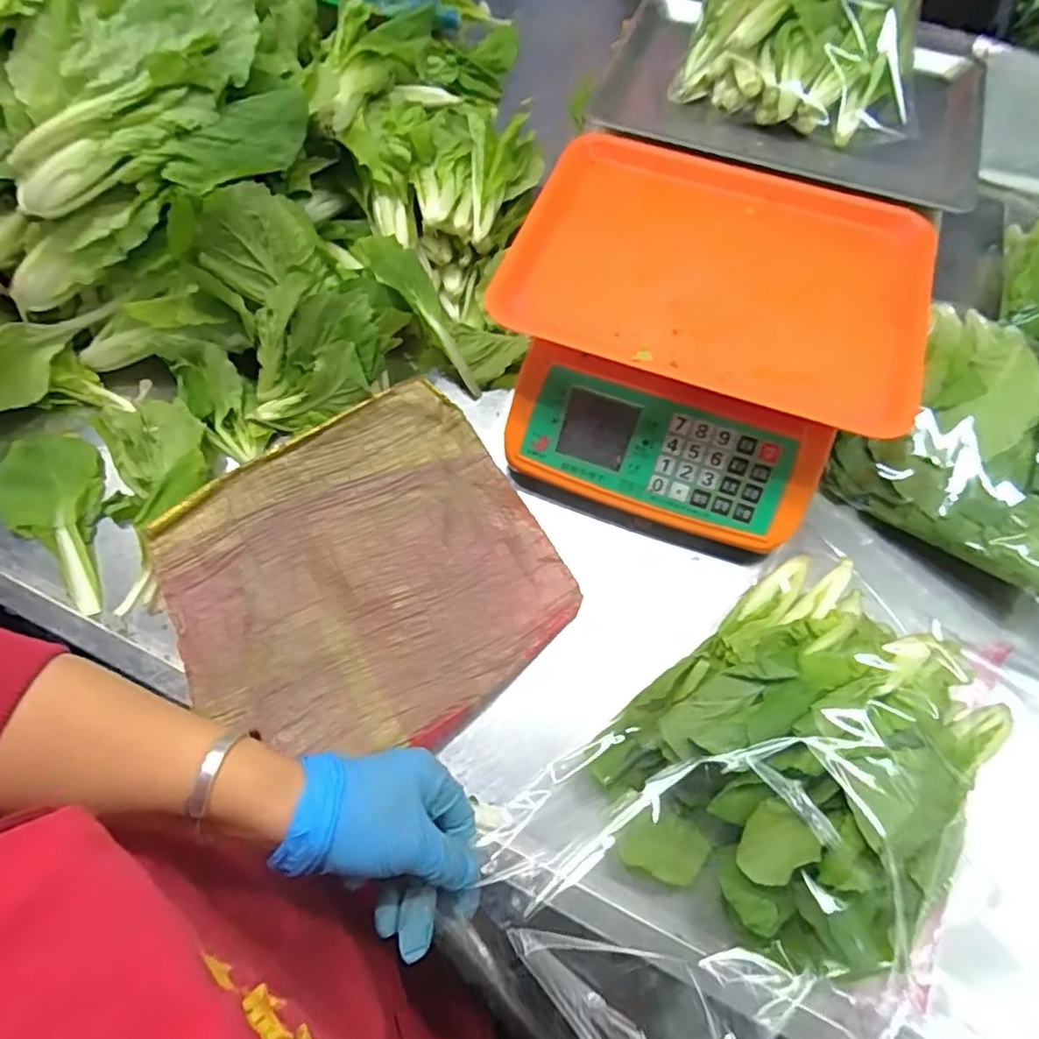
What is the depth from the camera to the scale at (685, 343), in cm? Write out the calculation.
Opposite edges: (484, 296), (919, 406)
Real size parallel to the image plane ≈ 36.3 cm
Size in pixels = √((919 − 484)² + (406 − 296)²) = 449 px
Focal length ≈ 630 px
Distance from the camera = focal length × real size ÷ size in pixels = 630 × 36.3 ÷ 449 = 50.9 cm
